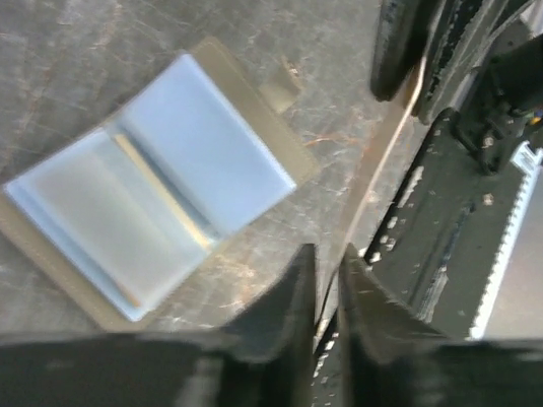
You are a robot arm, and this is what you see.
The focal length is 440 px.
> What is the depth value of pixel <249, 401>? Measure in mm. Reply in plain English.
Pixel <249, 401> lies at roughly 39 mm from the camera.
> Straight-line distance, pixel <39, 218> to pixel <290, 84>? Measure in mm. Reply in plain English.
A string stretched from pixel <39, 218> to pixel <290, 84> would measure 157 mm.
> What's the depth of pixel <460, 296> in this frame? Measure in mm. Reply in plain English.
Relative to the camera, pixel <460, 296> sits at a depth of 352 mm.
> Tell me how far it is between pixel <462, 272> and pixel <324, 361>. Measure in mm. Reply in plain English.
Taking depth into account, pixel <462, 272> and pixel <324, 361> are 149 mm apart.
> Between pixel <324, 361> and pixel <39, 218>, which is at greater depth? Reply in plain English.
Depth comparison of pixel <324, 361> and pixel <39, 218>: the farther is pixel <324, 361>.
